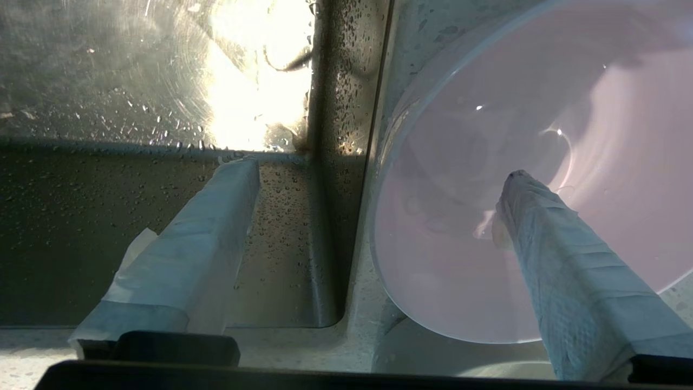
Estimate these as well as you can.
* **closest between point (165,131) and the counter strip at (357,311):** the counter strip at (357,311)
* **farther target (point (373,353), point (183,103)):** point (183,103)
* **nearer to lens (point (141,107) / point (328,333)):** point (328,333)
* **distance camera to point (645,132):** 5.6 inches
